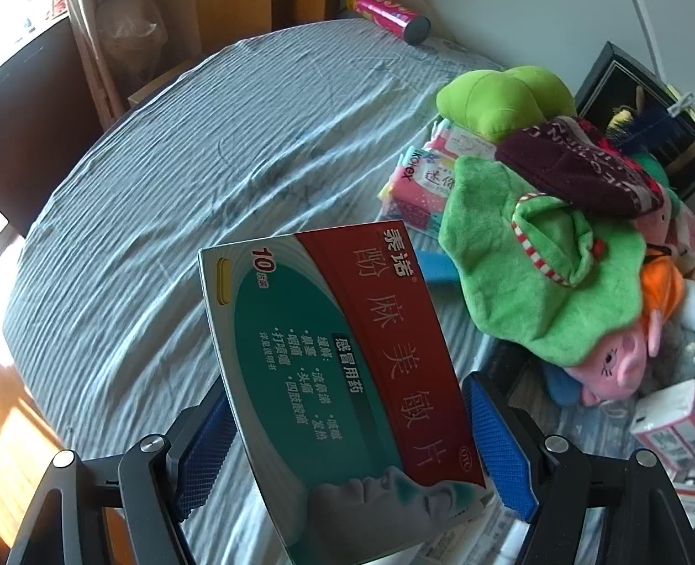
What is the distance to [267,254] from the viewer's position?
10.5cm

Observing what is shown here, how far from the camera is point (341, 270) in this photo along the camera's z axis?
4.34 inches

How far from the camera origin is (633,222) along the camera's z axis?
0.832 feet

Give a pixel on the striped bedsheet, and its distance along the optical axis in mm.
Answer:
(153, 192), 330 mm

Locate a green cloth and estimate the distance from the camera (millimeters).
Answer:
(528, 267), 249 millimeters

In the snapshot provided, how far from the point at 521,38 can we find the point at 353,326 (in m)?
0.720

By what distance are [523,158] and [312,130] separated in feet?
0.810

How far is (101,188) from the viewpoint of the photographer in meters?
0.328

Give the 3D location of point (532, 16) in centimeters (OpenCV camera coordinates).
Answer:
(35.2, -51.7, 43.4)

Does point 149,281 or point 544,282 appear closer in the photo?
point 544,282

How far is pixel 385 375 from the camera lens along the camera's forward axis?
0.335ft

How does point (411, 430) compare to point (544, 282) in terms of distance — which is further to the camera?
point (544, 282)

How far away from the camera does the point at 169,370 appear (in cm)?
25.2

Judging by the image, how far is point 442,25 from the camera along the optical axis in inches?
21.84

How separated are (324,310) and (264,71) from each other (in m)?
0.495

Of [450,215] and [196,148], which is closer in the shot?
[450,215]

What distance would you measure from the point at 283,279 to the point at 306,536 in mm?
78

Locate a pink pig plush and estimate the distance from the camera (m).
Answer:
[611,364], 0.229 m

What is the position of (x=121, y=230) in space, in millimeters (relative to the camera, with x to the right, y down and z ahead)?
(-244, -55, 306)

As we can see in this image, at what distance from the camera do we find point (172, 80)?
430 millimetres

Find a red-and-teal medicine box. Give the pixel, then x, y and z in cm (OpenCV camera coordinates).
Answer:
(335, 386), at (-0.4, 3.0, 9.7)
